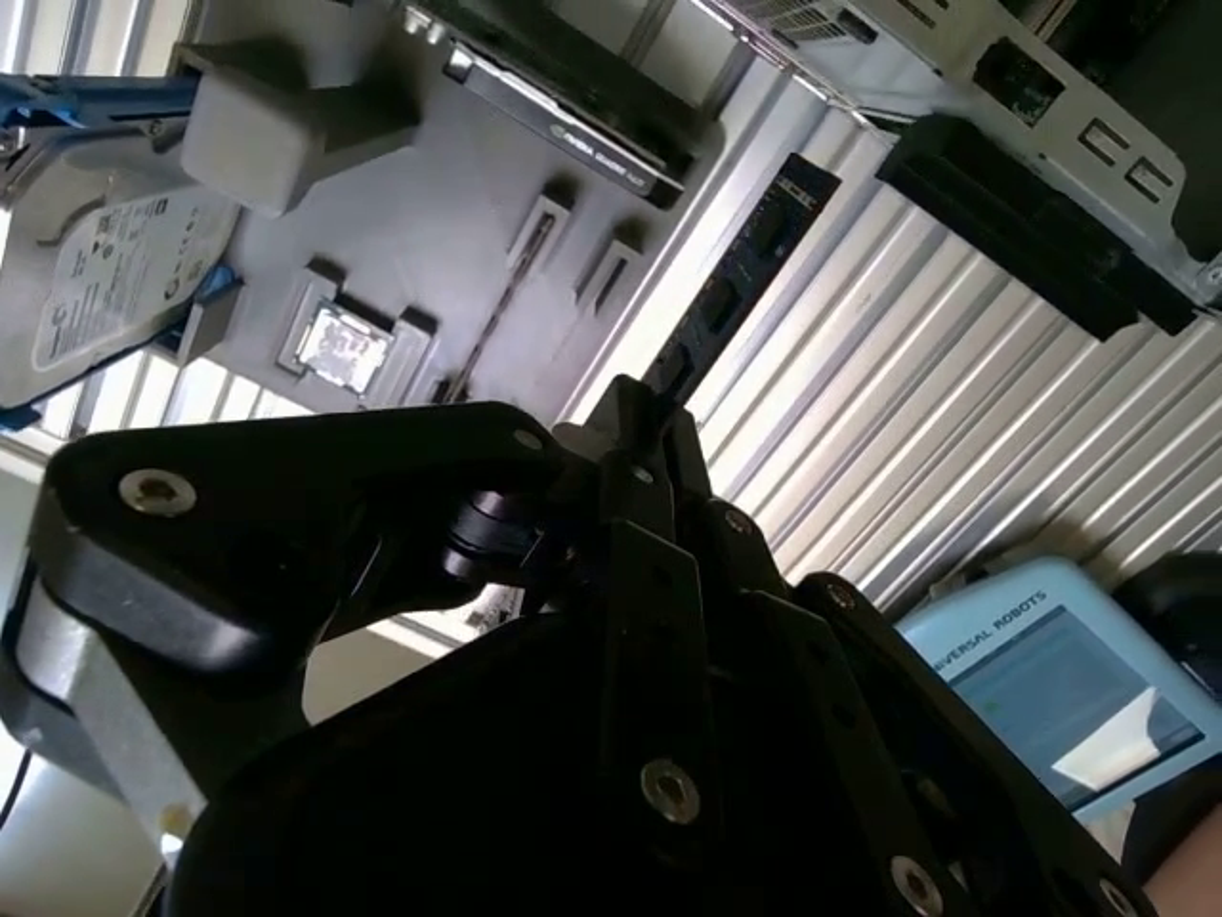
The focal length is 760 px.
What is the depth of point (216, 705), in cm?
6.7
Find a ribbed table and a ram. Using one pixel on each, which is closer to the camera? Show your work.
Ribbed table: pixel (917, 402), depth: about 38.3 cm
Ram: pixel (736, 277), depth: about 14.2 cm
Depths: 14.2 < 38.3
Closer to the camera: ram
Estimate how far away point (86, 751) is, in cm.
7.6
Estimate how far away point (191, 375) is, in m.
0.38
